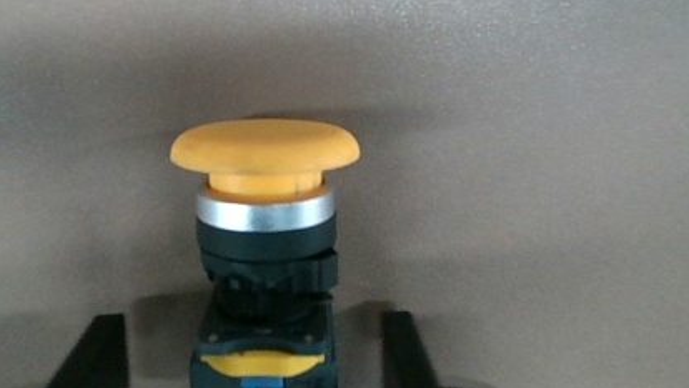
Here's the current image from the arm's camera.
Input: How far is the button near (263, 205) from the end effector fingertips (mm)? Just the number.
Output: 52
